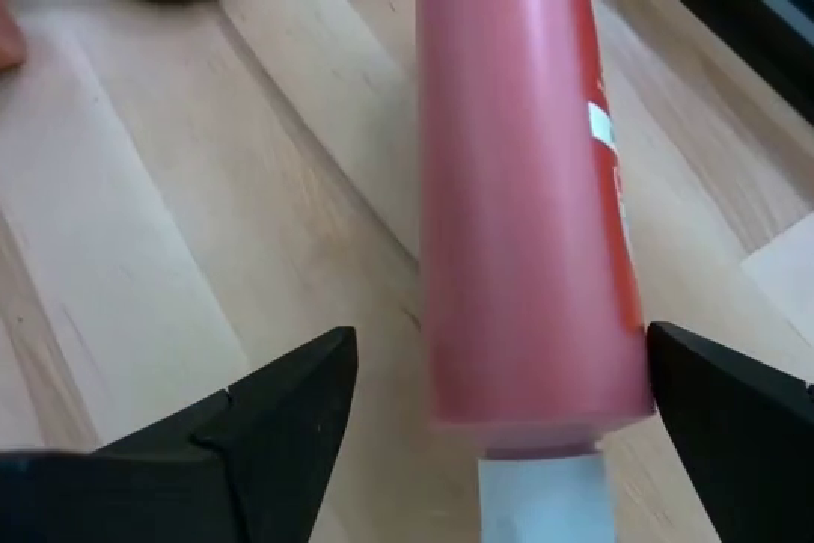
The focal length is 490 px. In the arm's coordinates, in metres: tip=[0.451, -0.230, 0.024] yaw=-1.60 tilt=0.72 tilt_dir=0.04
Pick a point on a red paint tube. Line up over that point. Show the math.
Red paint tube: pixel (525, 211)
Going straight down, the gripper lands at: (516, 354)
Error right in the picture ≈ 0.002 m
Error up in the picture ≈ 0.025 m
Picture right, in the arm's axes = (cos(yaw), sin(yaw)) = (cos(-1.60), sin(-1.60)) = (-0.029, -1.000)
Picture up, in the arm's axes = (-sin(yaw), cos(yaw)) = (1.000, -0.029)
Move = error right · picture right + error up · picture up = 0.002 · (-0.029, -1.000) + 0.025 · (1.000, -0.029) = (0.025, -0.003) m
Target = tip + move = (0.451, -0.230) + (0.025, -0.003) = (0.476, -0.233) m
Length of the move = √(0.025² + (-0.003)²) = 0.025 m
Lined up before the move (within 0.02 m)? 0.025 ≥ 0.02, so no
